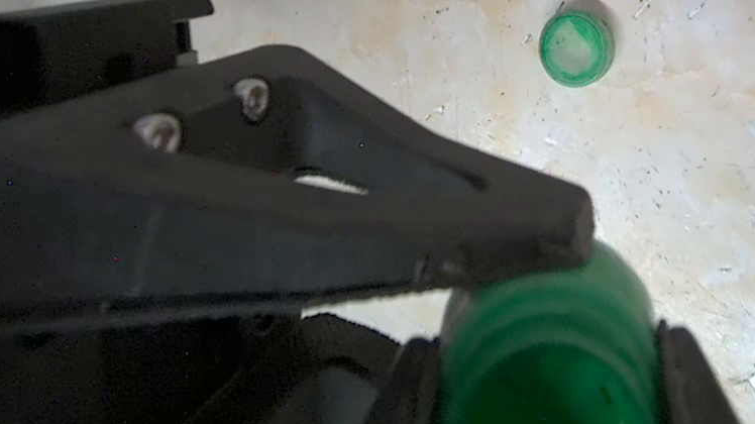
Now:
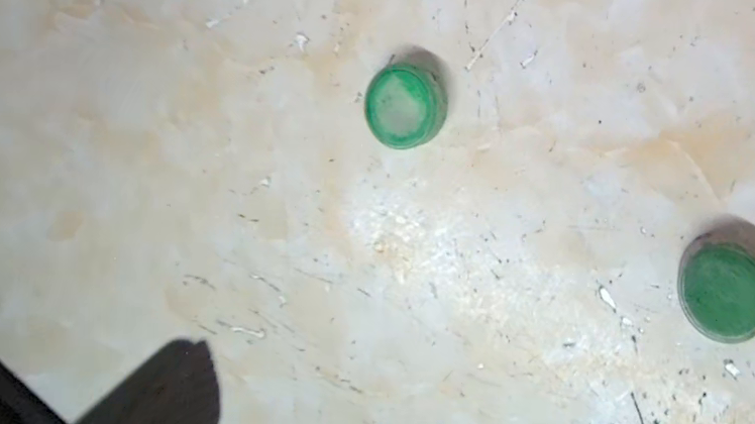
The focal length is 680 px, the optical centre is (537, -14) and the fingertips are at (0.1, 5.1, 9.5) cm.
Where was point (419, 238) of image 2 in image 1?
[584, 167]
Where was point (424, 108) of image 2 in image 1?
[596, 50]
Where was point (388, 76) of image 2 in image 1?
[561, 20]
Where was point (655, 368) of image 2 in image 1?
out of view
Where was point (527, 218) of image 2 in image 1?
[689, 155]
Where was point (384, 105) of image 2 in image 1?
[557, 46]
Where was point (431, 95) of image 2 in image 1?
[602, 39]
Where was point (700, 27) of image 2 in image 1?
out of view
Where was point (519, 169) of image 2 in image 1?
[682, 110]
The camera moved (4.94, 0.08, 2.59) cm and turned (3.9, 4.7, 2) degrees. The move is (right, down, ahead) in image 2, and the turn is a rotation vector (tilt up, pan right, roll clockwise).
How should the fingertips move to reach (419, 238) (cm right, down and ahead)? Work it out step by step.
Match in image 1: (584, 167)
Lens distortion: small
Corrected for the turn = (584, 167) rotated by (-3.9, -4.7, -2) degrees = (536, 216)
Shift in x = 536 − 419 = 117 px
Pixels from centre = 536 − 537 = -1 px
Depth = (focal length × move right − pixels from centre × move ahead) ÷ shift = (680 × 4.94 − (-1) × 2.59) ÷ 117 = (3359.2 − (-2.59)) ÷ 117 = 3361.79 ÷ 117 = 28.7 cm
Right of the camera ≈ -5.0 cm
Down from the camera ≈ 10.0 cm
Offset = (right, down, depth) − fingertips = (-5.0, 10.0, 28.7) − (0.1, 5.1, 9.5) = (-5.1, 4.9, 19.2) cm
Between the fingers? no
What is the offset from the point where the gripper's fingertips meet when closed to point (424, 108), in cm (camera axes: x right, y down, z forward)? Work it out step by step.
Match in image 1: (596, 50)
Lens distortion: small
Corrected for the turn = (596, 50) rotated by (-3.9, -4.7, -2) degrees = (543, 96)
Shift in x = 543 − 424 = 119 px
Pixels from centre = 543 − 537 = 6 px
Depth = (focal length × move right − pixels from centre × move ahead) ÷ shift = (680 × 4.94 − 6 × 2.59) ÷ 119 = (3359.2 − 15.54) ÷ 119 = 3343.66 ÷ 119 = 28.1 cm
Right of the camera ≈ -4.7 cm
Down from the camera ≈ 4.7 cm
Offset = (right, down, depth) − fingertips = (-4.7, 4.7, 28.1) − (0.1, 5.1, 9.5) = (-4.8, -0.4, 18.6) cm
Between the fingers? no
